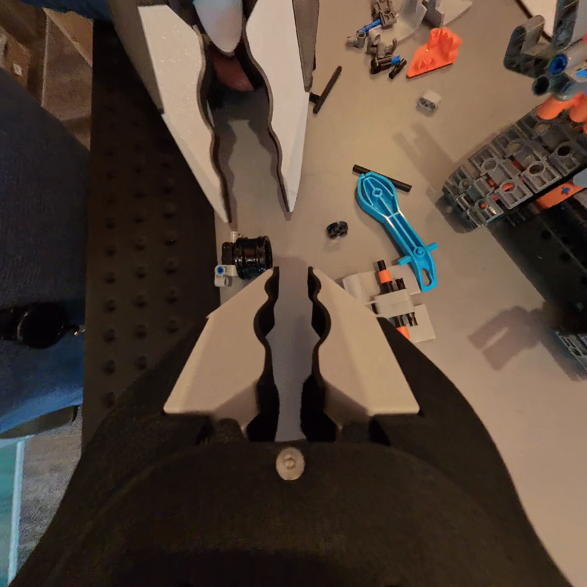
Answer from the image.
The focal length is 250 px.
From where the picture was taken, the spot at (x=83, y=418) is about 0.166 m away.
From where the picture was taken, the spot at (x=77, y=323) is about 0.191 m away.
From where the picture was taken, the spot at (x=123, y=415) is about 0.062 m away.
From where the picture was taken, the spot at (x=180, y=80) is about 0.127 m away.
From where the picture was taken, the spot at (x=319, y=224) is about 0.193 m away.
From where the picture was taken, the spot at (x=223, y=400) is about 0.065 m away.
